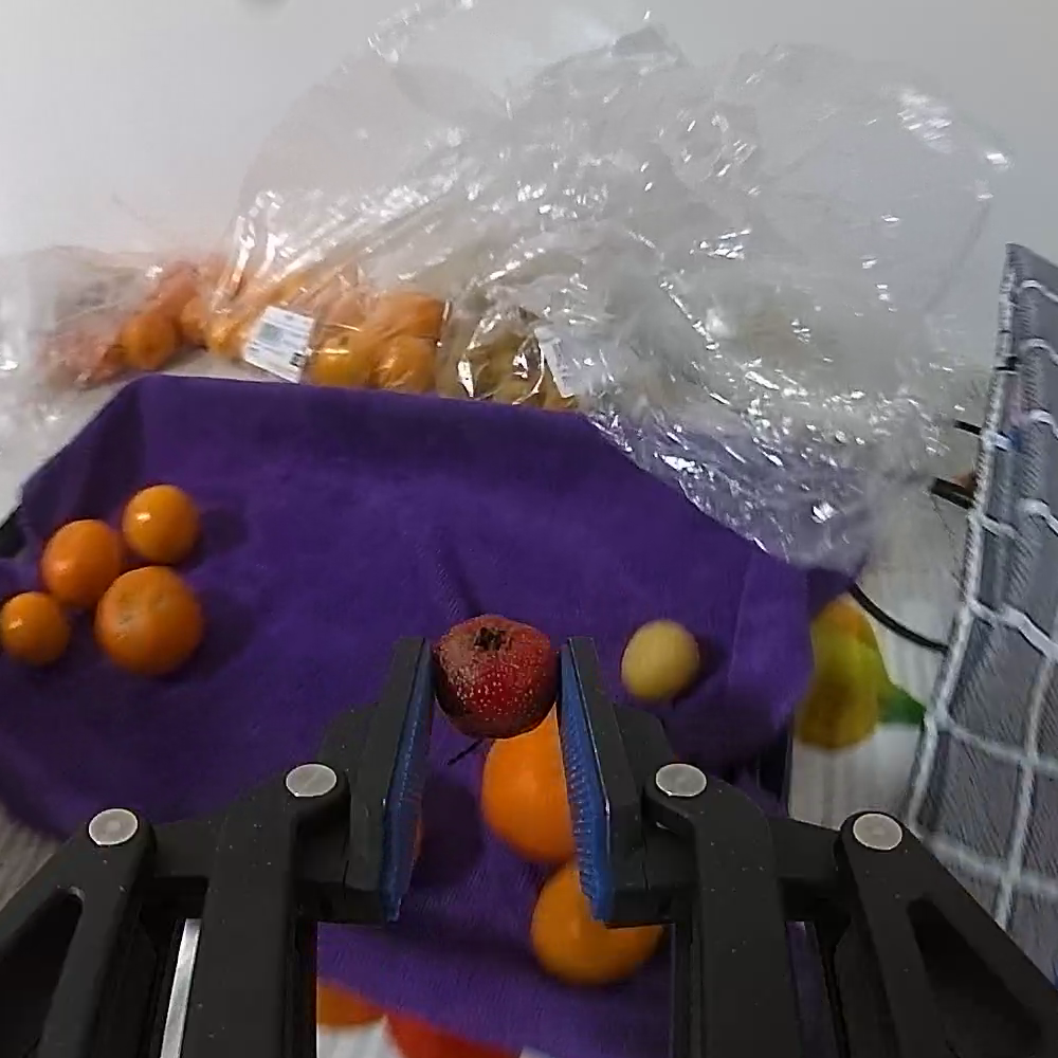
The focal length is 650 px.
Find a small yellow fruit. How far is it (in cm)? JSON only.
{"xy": [661, 656], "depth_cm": 19.0}
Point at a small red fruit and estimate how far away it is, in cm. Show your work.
Position in the image: (496, 670)
Endpoints: (437, 676), (555, 676)
Size in the image = 555 − 437 = 118 px
Physical size ≈ 2.1 cm
Distance = focal length × physical size / size in the image = 650 × 2.1 / 118 = 11.6 cm
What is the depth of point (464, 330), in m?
0.329
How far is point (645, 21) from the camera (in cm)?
29.2
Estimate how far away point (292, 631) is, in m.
0.231
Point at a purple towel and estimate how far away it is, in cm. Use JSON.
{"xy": [362, 517], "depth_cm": 27.3}
